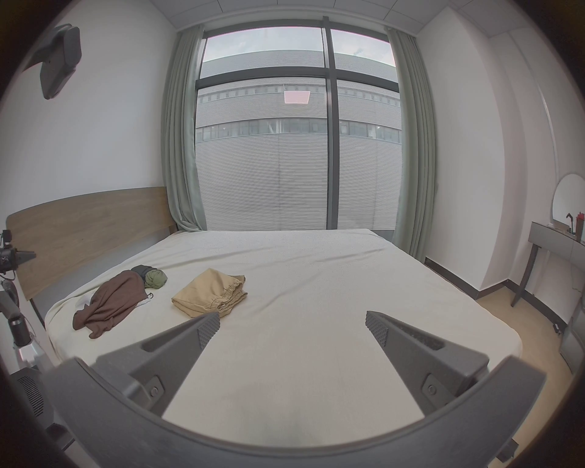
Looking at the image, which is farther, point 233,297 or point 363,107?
point 363,107

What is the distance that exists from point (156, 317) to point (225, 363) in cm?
32.7

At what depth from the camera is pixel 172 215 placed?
1.30 m

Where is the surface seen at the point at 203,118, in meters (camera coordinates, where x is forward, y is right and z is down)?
(1.278, -0.919, -1.217)

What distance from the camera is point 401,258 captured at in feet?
2.76

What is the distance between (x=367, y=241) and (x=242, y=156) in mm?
1376

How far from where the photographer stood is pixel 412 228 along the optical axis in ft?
4.44

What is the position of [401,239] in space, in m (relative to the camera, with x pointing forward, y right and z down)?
(1.401, 1.105, 0.042)

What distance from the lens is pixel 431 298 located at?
47.1 cm

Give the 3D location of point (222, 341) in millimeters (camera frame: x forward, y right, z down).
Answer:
(363, -191, 294)

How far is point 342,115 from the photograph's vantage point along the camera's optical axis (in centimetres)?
127.1

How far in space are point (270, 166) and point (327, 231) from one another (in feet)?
2.75

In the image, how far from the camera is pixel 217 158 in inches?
55.50

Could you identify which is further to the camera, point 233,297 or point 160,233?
point 160,233

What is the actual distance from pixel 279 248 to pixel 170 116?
1.65 meters

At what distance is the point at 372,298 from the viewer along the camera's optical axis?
52.2 cm

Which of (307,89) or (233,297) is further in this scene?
(307,89)

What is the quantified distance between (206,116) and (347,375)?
2.11 meters

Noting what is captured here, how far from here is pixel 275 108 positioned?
1.31 meters

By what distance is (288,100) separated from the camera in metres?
1.29

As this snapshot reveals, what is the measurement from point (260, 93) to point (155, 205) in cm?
148.0
